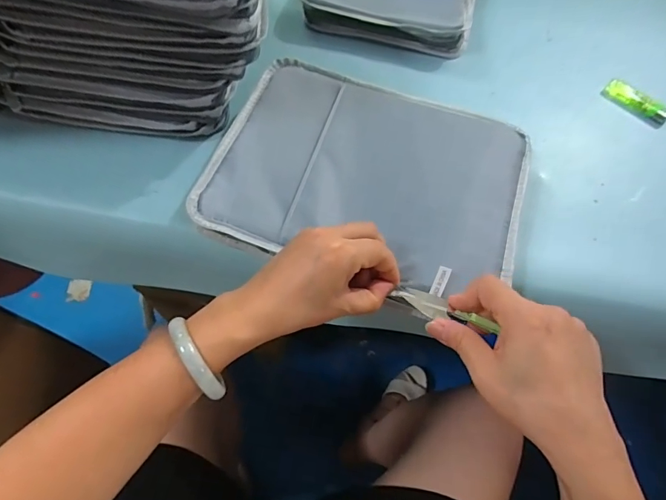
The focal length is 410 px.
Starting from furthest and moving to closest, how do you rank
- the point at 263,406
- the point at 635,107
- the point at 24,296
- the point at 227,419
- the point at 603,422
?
the point at 24,296 → the point at 263,406 → the point at 227,419 → the point at 635,107 → the point at 603,422

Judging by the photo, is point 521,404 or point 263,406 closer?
point 521,404

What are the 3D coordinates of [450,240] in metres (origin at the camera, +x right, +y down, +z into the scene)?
(0.105, -0.008, 0.368)

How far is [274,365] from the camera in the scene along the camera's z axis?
933mm

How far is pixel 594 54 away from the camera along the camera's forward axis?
536 mm

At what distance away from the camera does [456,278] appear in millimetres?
355

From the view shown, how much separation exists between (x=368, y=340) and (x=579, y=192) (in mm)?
718

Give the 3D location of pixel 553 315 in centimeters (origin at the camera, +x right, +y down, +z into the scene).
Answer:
(14.2, 4.2, 26.6)

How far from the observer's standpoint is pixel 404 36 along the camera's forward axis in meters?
0.513

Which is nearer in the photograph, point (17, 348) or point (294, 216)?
point (294, 216)

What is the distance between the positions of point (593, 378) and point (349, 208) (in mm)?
221

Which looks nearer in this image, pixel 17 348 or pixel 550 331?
pixel 550 331

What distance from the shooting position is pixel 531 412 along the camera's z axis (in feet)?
0.817

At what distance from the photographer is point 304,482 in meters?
0.854

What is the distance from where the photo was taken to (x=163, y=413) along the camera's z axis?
28.1 cm

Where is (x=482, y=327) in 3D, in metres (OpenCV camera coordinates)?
(0.115, 0.059, 0.319)

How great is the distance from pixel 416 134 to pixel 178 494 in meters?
0.440

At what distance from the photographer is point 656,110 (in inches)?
18.62

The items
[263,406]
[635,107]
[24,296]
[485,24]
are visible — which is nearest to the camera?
[635,107]

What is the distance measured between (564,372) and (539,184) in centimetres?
25.2

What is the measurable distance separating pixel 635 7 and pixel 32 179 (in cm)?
82.5

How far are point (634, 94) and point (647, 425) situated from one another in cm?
77.9

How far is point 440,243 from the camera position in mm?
366
